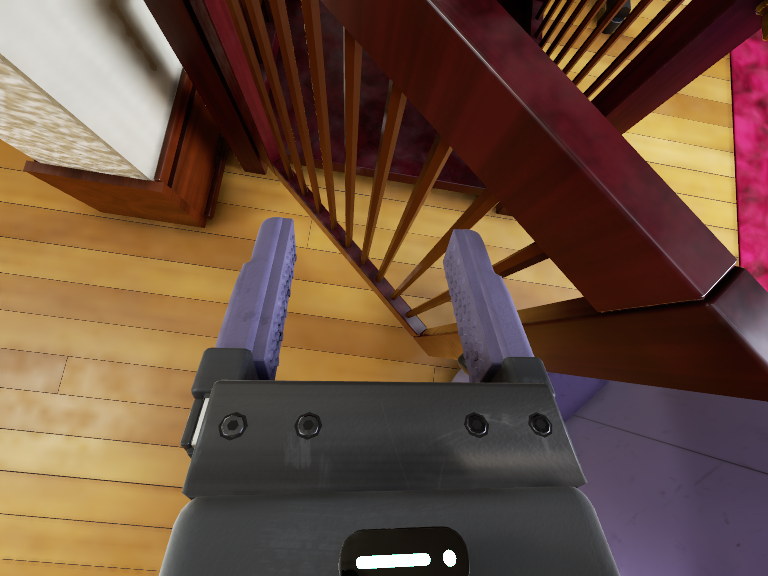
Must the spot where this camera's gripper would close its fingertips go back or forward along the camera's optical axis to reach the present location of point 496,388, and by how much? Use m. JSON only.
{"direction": "back", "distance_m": 0.056}

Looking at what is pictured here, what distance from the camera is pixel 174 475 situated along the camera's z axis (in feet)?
1.79

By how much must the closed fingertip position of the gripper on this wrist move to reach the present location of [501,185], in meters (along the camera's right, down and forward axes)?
(0.050, -0.023, 0.010)

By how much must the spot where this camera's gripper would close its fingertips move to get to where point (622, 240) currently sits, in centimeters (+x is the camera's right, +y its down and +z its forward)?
(7.9, 0.2, -1.9)

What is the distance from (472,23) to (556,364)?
0.579 feet

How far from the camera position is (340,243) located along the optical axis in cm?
52.4

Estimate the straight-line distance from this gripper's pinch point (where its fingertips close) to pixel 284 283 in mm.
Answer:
40

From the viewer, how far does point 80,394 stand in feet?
1.81

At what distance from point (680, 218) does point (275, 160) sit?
1.727ft

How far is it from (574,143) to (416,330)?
0.42 metres

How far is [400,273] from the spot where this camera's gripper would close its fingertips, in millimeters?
507

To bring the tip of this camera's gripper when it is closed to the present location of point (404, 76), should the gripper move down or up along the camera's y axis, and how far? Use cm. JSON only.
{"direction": "up", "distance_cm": 6.8}

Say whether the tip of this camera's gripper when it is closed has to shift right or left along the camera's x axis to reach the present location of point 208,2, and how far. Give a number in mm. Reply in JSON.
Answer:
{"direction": "left", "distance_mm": 138}

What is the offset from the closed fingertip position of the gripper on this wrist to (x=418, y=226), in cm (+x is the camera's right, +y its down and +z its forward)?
(6.8, -9.7, 52.3)

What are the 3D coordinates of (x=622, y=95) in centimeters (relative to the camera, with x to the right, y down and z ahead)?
(24.5, -19.8, 36.3)

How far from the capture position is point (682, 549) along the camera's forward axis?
0.22m

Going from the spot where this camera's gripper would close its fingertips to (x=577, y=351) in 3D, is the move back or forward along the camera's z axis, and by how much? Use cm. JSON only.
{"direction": "forward", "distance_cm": 4.9}

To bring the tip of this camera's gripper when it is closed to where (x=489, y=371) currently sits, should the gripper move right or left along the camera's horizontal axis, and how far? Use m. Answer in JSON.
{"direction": "right", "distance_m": 0.032}

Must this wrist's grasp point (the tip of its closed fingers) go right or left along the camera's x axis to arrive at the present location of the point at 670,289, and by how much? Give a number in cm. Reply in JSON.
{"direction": "right", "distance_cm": 9.2}

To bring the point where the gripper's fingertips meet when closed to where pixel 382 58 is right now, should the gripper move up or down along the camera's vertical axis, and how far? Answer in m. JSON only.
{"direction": "up", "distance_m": 0.078}
